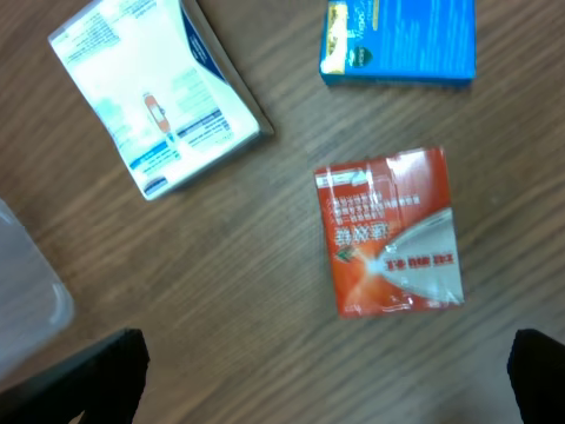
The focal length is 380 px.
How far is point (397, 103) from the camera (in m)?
0.231
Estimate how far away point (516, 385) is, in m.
0.091
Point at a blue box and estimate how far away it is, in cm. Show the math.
Pixel: (394, 40)
Edges: (323, 42), (474, 42)
Size in pixels = 474 - 323 = 151 px
Actual size: about 7.8 cm
Depth = focal length * actual size / size in pixels = 380 * 7.8 / 151 = 19.6 cm
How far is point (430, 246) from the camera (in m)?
0.207
